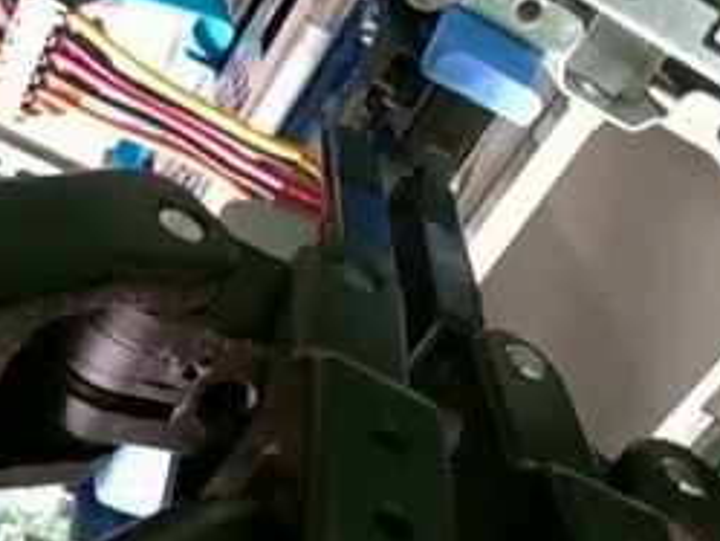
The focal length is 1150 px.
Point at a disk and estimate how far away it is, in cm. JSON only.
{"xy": [487, 65], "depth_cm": 15.2}
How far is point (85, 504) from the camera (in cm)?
20.1
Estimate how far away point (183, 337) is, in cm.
10.9
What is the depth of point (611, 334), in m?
0.24
